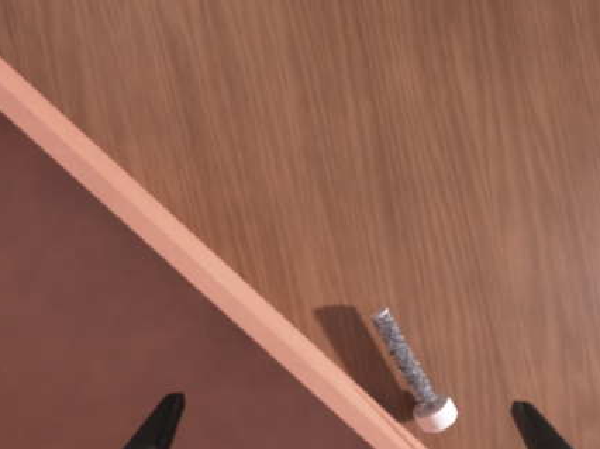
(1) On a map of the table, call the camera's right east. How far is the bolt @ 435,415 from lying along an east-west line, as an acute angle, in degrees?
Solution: 60
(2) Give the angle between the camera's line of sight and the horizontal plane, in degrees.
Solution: 83
